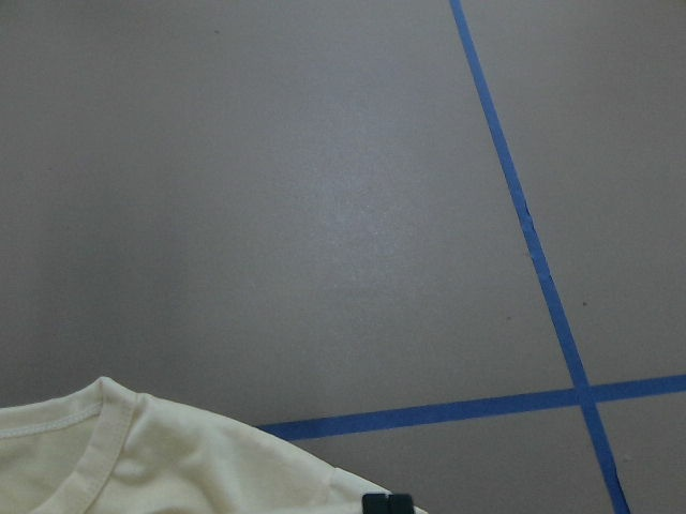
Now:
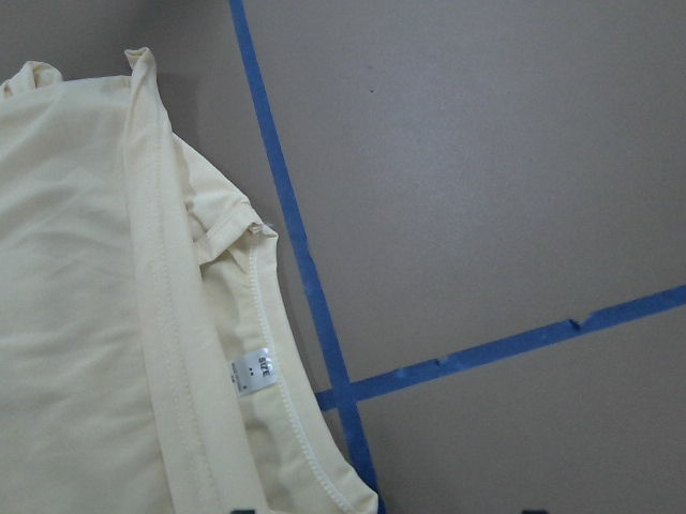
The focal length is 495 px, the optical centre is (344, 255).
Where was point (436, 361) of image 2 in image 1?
out of view
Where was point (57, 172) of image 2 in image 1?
out of view
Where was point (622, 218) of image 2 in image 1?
[215, 348]
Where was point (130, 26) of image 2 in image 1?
out of view
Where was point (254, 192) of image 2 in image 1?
out of view
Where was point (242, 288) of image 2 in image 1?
out of view
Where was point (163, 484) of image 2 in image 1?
out of view
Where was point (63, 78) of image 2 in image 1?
out of view
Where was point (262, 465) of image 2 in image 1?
out of view
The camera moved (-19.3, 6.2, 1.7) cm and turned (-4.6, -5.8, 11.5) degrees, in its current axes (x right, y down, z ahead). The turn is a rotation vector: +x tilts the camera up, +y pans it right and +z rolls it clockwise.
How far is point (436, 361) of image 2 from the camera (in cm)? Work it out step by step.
Match in image 1: out of view, so can't triangulate
Depth ≈ 25.8 cm
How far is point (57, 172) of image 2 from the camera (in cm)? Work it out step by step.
Match in image 1: out of view, so can't triangulate
Depth ≈ 32.6 cm
